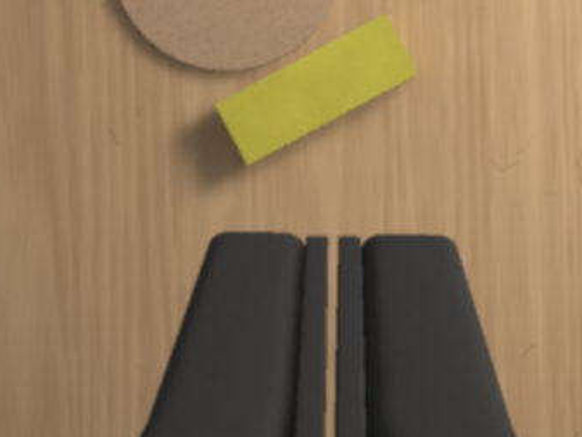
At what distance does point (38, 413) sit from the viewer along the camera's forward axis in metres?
0.408

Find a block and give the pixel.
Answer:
[316,88]

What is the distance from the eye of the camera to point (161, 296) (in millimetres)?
403

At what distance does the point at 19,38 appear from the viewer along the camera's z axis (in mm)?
397

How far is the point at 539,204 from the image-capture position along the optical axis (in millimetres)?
396

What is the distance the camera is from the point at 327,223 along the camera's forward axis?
1.310 feet

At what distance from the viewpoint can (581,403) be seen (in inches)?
15.81

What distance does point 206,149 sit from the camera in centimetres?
39.9
